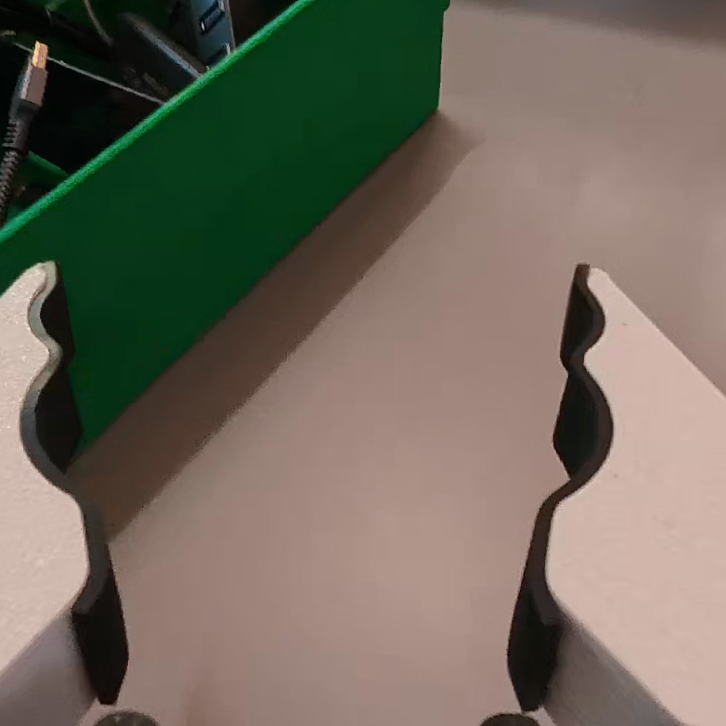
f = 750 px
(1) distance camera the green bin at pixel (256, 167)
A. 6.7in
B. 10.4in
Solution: B
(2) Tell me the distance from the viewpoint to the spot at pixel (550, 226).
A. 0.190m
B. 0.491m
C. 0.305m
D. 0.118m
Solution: C
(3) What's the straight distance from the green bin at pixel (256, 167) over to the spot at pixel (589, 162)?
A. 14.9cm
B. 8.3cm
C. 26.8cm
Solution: A
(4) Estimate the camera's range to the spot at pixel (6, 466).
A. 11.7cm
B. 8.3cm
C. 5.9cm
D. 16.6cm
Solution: B
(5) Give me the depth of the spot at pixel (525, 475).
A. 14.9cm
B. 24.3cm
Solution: B
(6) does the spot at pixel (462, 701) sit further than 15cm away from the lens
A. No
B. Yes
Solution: B
